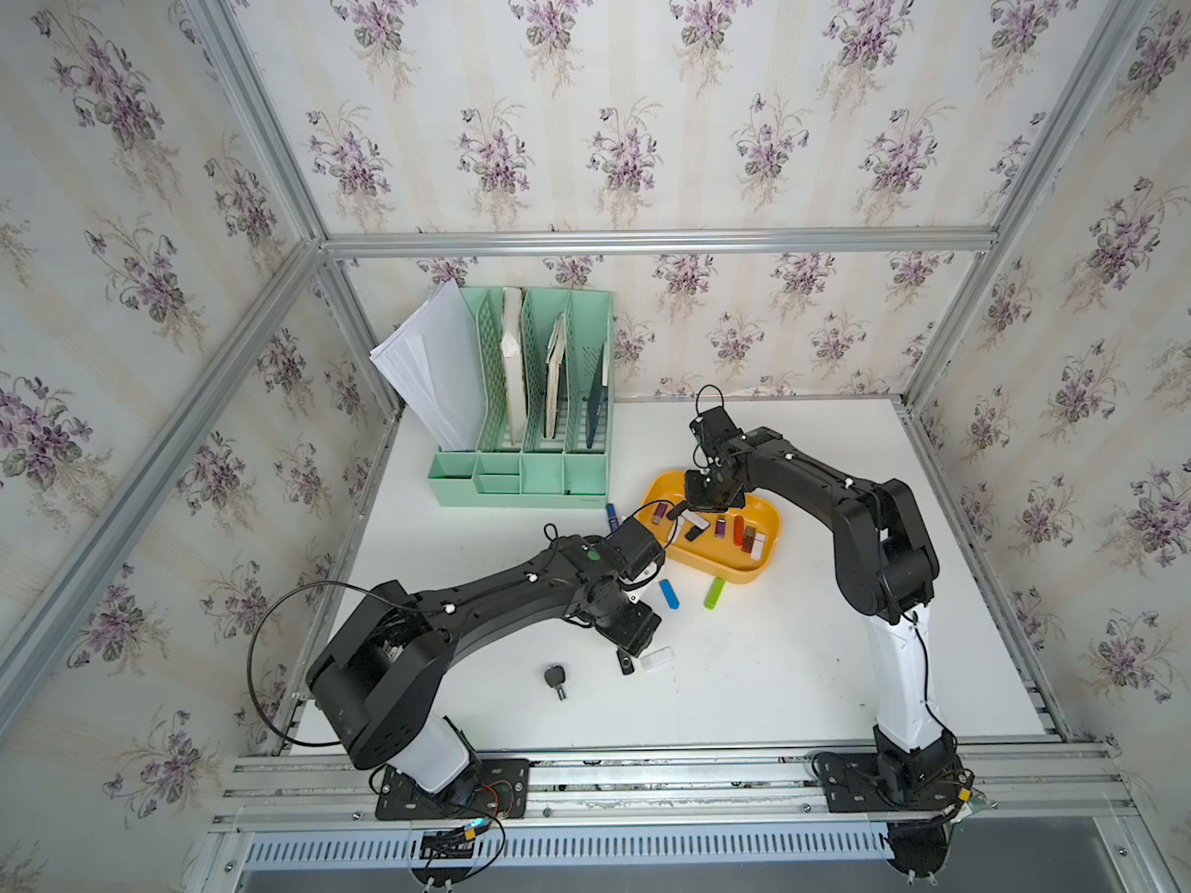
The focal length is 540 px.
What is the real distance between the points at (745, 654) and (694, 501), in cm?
25.5
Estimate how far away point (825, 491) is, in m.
0.616
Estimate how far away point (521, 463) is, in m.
1.017
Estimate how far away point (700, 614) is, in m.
0.918
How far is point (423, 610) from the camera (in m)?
0.471
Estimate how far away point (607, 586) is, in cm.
62.2
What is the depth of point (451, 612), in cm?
47.3
